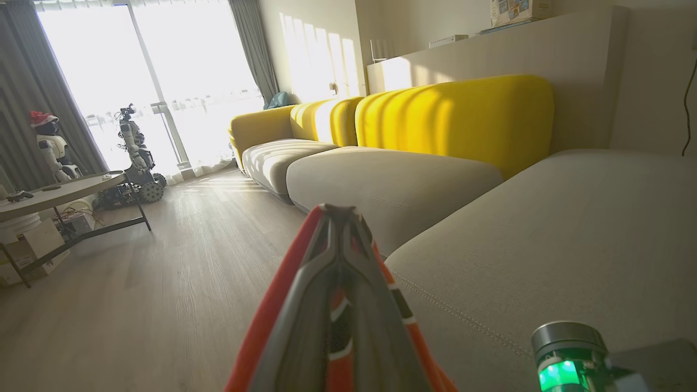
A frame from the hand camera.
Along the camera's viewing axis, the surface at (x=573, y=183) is 75.6 cm out.
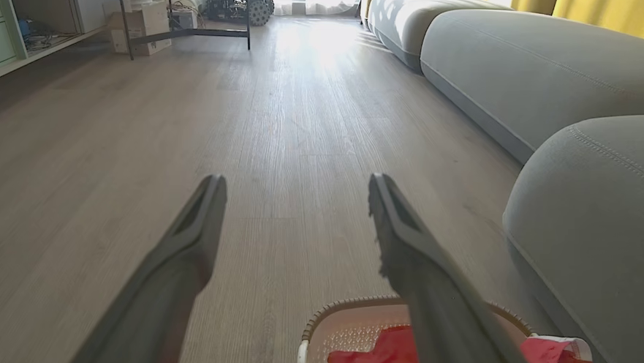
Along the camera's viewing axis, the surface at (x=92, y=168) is 103.4 cm out.
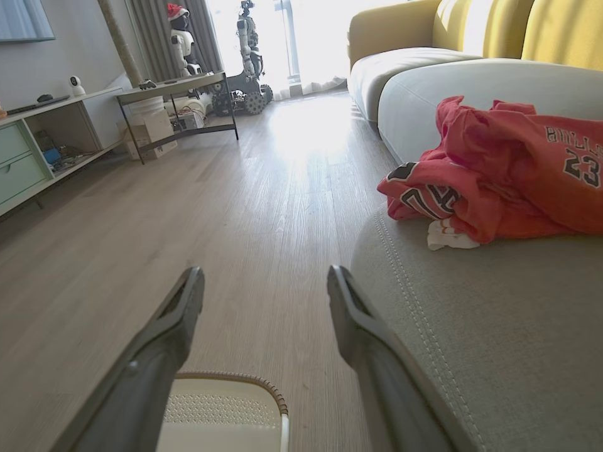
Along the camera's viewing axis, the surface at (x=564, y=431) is 19.8 cm out.
